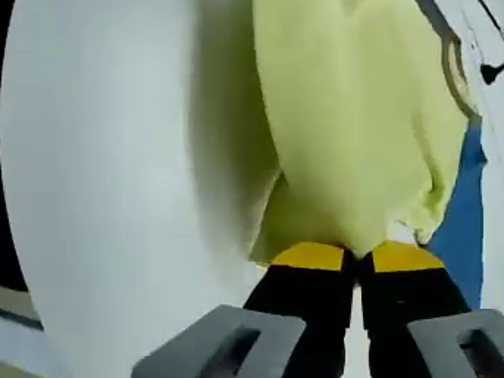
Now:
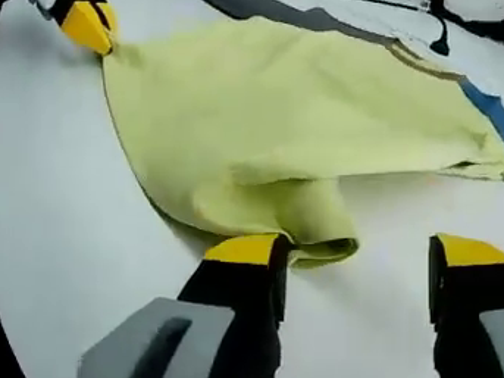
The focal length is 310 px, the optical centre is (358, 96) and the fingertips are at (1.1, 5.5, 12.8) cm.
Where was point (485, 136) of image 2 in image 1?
[443, 188]
